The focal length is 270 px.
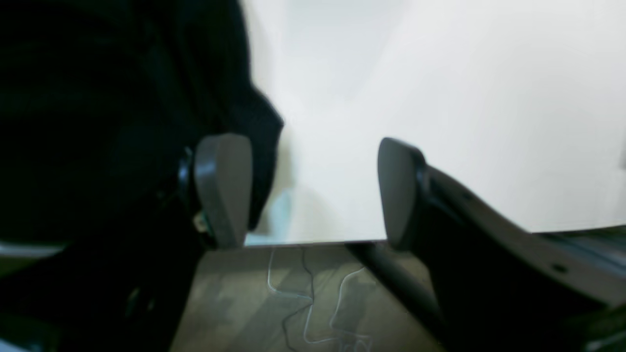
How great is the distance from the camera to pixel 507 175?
254 millimetres

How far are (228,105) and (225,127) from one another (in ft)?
0.045

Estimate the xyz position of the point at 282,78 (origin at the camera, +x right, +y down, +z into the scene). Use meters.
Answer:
(-0.018, -0.057, 0.158)

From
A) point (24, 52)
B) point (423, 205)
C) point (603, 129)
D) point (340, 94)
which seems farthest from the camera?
point (603, 129)

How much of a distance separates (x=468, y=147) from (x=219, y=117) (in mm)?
201

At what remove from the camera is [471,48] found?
19.9 cm

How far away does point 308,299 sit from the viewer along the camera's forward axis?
1166mm

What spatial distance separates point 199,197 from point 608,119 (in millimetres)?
429

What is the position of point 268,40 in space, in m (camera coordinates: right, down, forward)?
(-0.025, -0.076, 0.149)

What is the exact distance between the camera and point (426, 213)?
75 millimetres

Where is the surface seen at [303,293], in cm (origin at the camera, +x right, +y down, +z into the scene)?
(-4.5, 50.2, 114.6)

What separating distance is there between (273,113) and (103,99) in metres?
0.080

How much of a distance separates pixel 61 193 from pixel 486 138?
284 millimetres

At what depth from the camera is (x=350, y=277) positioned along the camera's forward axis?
4.016 feet

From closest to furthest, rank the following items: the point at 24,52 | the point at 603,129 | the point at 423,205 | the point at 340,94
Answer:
the point at 423,205 < the point at 24,52 < the point at 340,94 < the point at 603,129

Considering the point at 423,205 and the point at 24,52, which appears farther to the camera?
the point at 24,52

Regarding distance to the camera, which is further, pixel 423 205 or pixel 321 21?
pixel 321 21

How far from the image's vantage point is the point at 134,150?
0.117m

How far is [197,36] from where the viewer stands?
0.136 metres

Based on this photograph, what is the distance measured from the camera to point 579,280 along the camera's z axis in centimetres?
4.6

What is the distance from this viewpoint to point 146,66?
12.7 centimetres

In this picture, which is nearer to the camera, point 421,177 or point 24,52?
point 421,177

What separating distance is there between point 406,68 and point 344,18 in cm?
5.5
